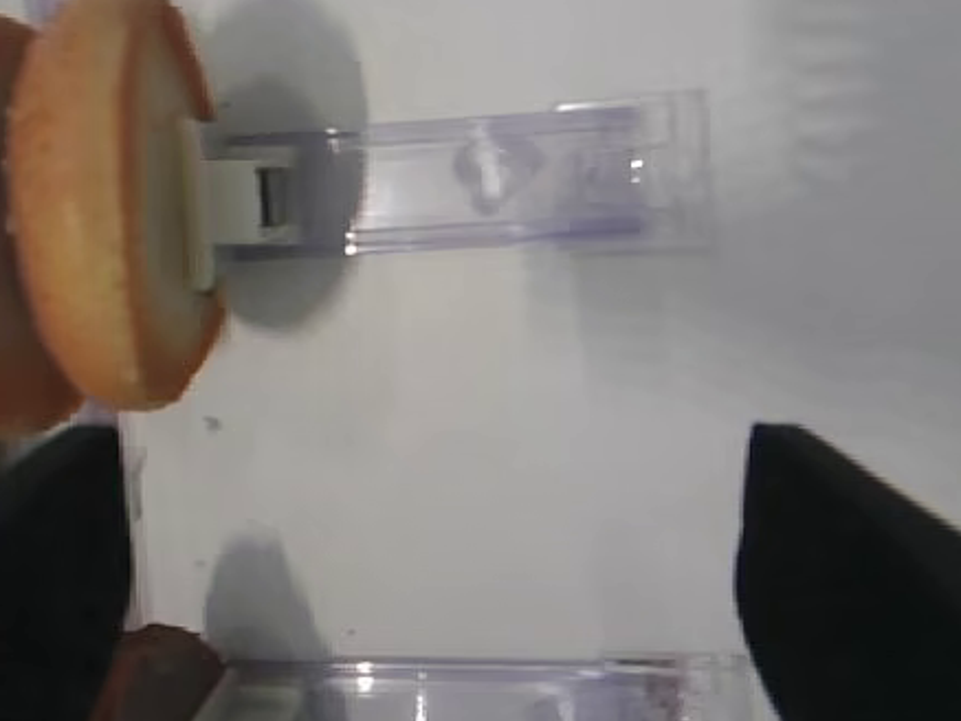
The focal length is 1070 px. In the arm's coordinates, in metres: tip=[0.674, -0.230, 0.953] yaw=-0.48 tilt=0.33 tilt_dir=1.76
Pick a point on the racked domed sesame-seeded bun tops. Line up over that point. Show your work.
Racked domed sesame-seeded bun tops: pixel (119, 192)
Spot straight below the gripper: (556, 300)
Gap right in the image ≈ -0.071 m
Gap up in the image ≈ 0.031 m
Image right, in the arm's axes = (cos(yaw), sin(yaw)) = (cos(-0.48), sin(-0.48)) = (0.887, -0.462)
Image up, in the arm's axes = (-sin(yaw), cos(yaw)) = (0.462, 0.887)
Move = gap right × image right + gap up × image up = -0.071 × (0.887, -0.462) + 0.031 × (0.462, 0.887) = (-0.049, 0.060) m
Target = tip + move = (0.674, -0.230) + (-0.049, 0.060) = (0.625, -0.170) m
Distance to move = √((-0.049)² + 0.060²) = 0.077 m
Already lined up (within 0.02 m)? 0.077 ≥ 0.02, so no
